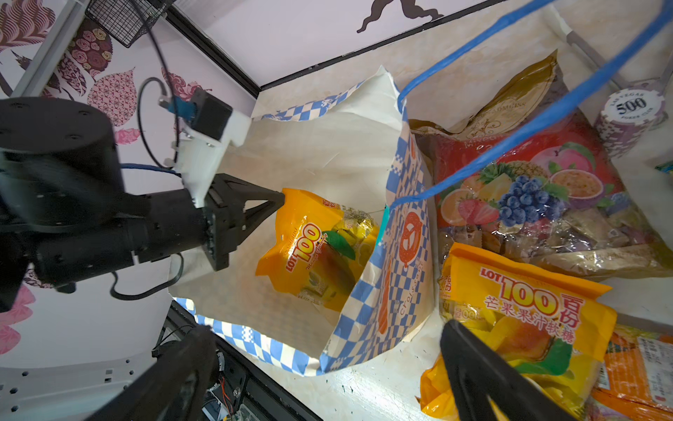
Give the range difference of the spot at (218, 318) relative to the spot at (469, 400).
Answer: 0.138 metres more distance.
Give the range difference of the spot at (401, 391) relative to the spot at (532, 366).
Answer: 0.113 metres more distance.
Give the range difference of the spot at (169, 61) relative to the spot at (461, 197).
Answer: 0.392 metres more distance.
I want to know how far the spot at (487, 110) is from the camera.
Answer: Looks like 0.328 metres.
